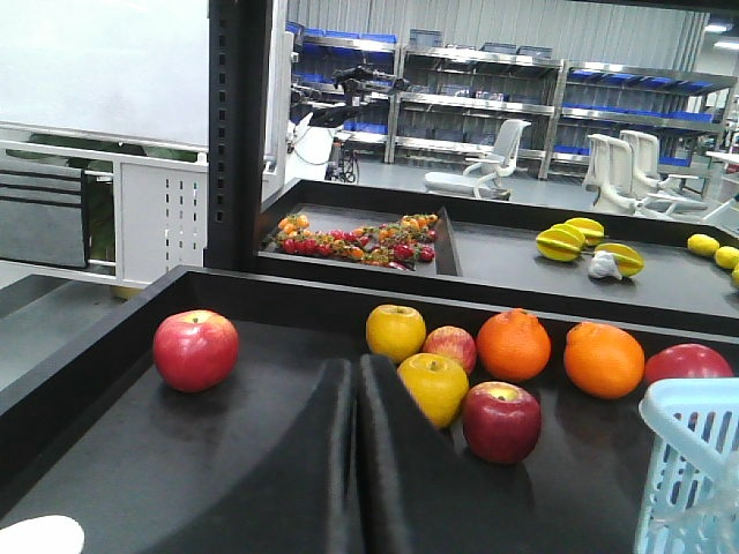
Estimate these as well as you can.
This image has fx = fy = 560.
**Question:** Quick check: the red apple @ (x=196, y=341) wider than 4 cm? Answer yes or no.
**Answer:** yes

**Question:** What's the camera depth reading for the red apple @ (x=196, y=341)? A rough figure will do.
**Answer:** around 63 cm

